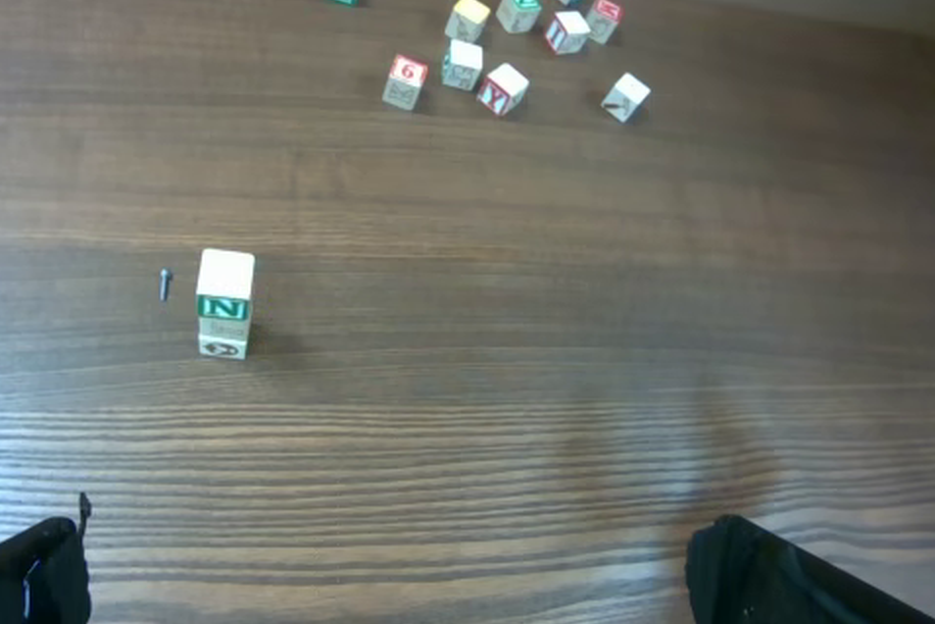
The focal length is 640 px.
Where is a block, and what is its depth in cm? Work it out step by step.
Pixel: (408, 69)
Endpoints: (397, 107), (412, 60)
Size in pixels = sqrt((412 - 397)^2 + (107 - 60)^2) = 49 px
Physical size ≈ 4.2 cm
Distance from the camera = focal length * physical size / size in pixels = 640 * 4.2 / 49 = 54.9 cm
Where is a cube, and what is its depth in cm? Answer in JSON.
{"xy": [504, 87], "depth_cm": 58.4}
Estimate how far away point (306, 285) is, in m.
0.478
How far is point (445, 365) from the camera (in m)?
0.479
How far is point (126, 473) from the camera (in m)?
0.392
